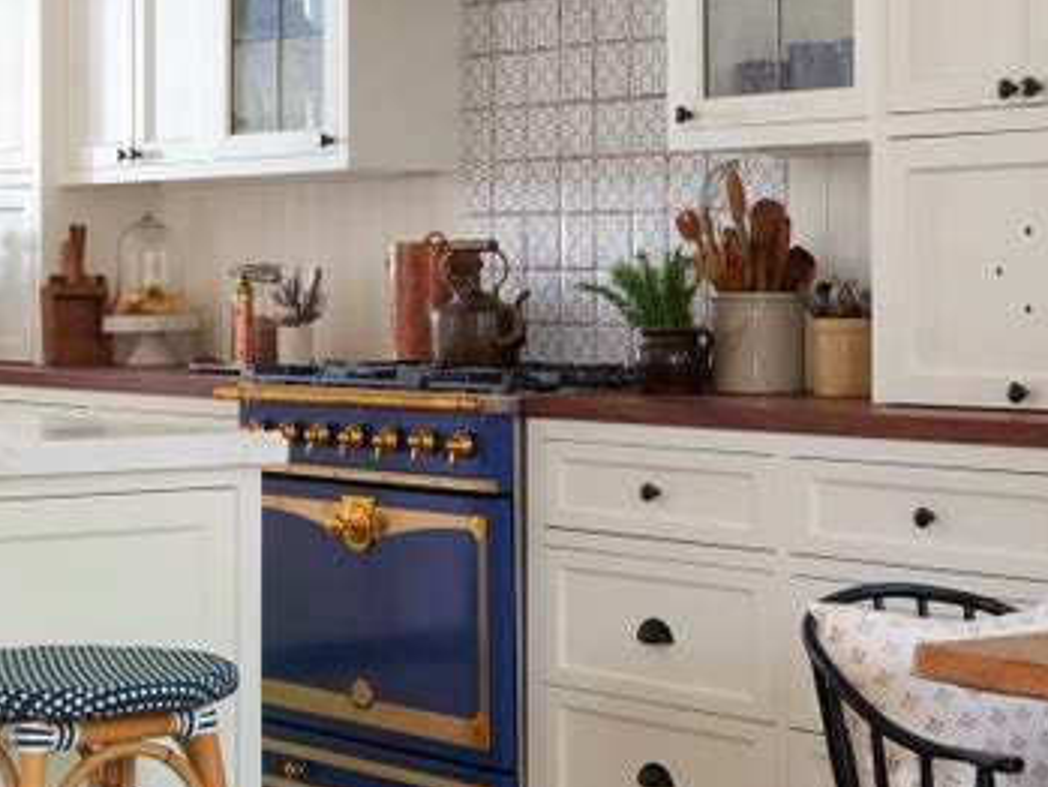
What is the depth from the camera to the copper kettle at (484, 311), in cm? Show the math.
Edges: (479, 238), (479, 370)
Actual size across the view ≈ 26.9 cm
Apparent size = 370 − 238 = 132 px
Focal length ≈ 2690 px
Depth = focal length × actual size ÷ apparent size = 2690 × 26.9 ÷ 132 = 548.2 cm
